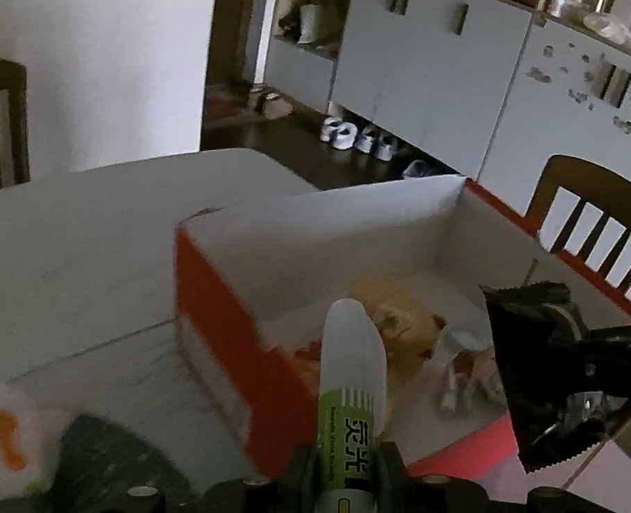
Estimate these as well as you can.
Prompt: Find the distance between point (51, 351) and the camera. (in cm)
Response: 36.0

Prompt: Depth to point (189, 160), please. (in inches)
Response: 25.4

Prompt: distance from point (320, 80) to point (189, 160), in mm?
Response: 2320

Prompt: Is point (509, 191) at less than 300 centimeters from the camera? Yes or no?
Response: yes

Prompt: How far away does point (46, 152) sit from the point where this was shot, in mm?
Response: 1189

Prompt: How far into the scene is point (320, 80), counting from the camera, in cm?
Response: 279.2

